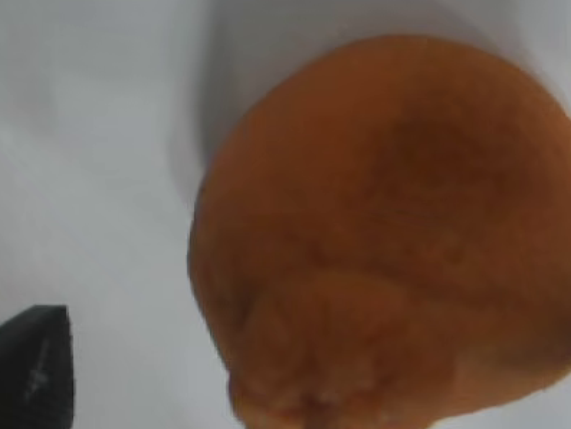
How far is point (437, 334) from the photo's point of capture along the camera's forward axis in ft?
0.364

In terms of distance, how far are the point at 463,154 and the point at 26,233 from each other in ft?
0.400

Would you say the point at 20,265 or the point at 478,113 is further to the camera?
the point at 20,265

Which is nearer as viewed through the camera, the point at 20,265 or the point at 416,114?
the point at 416,114

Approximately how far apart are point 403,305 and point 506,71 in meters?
0.055

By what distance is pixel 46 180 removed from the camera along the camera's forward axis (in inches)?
7.27

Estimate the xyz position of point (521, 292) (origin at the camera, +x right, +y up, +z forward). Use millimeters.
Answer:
(38, -13, 117)

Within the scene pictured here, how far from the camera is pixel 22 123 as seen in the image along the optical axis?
175 millimetres

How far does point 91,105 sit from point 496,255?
0.100 m

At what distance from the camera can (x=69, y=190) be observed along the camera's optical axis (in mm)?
186

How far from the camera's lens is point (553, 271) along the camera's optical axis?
0.120 metres

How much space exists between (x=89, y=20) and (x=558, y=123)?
0.099 meters

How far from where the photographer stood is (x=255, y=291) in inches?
4.87

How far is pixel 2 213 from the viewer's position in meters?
0.192

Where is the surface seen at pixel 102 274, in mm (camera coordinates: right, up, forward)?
(-49, -16, 201)

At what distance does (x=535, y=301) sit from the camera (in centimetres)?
11.8

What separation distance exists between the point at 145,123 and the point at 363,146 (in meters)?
0.065

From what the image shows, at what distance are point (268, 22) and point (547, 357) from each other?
3.35 inches

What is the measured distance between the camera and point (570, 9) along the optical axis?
0.138m

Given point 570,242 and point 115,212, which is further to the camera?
point 115,212

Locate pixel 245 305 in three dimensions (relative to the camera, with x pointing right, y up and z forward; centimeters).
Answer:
(-0.7, -1.5, 12.6)
